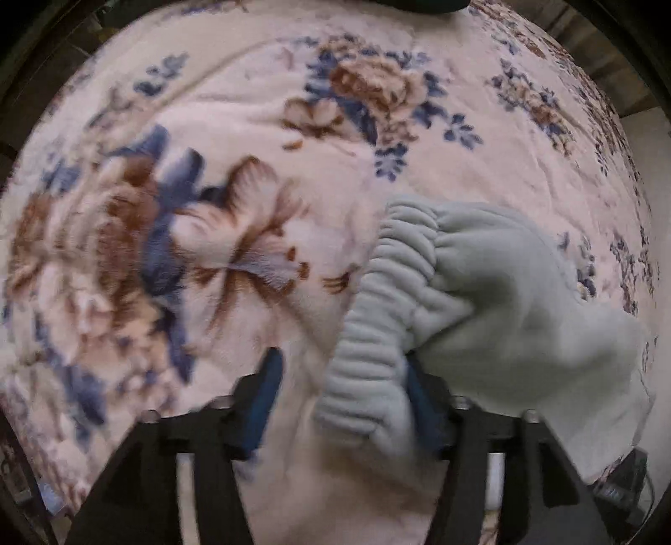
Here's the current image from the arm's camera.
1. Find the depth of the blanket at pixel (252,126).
It's roughly 0.163m from the lens.
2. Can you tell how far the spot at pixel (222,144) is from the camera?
Estimated at 0.157m.
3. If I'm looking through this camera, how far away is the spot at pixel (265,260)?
That's 0.153m.
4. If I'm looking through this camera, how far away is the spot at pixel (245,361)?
It's roughly 0.145m from the lens.
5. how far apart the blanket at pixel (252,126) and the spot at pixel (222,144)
Estimated: 0.027m.
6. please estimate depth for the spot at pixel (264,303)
I'd estimate 0.151m.
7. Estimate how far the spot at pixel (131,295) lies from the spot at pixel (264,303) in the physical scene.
Roughly 0.100m.
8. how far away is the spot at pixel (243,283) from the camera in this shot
Depth: 0.149m.
